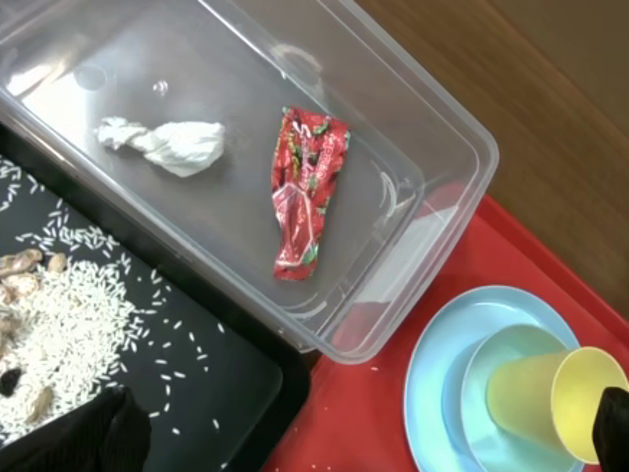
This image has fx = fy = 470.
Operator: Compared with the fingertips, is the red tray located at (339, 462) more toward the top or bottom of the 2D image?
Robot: bottom
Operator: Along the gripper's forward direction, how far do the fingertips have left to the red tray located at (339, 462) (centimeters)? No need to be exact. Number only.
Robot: 16
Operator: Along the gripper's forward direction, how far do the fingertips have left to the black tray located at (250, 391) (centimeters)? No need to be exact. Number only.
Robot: 17
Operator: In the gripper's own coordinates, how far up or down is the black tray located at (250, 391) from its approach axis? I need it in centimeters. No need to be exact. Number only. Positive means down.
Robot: 16
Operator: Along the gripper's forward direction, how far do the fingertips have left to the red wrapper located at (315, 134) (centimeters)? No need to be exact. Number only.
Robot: 29
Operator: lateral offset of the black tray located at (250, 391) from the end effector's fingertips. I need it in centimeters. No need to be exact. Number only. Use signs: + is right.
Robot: -8
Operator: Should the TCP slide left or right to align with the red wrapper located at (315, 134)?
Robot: left
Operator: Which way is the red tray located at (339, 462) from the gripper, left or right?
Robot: left
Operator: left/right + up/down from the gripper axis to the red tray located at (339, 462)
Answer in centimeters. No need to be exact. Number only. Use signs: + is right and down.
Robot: [-2, 21]
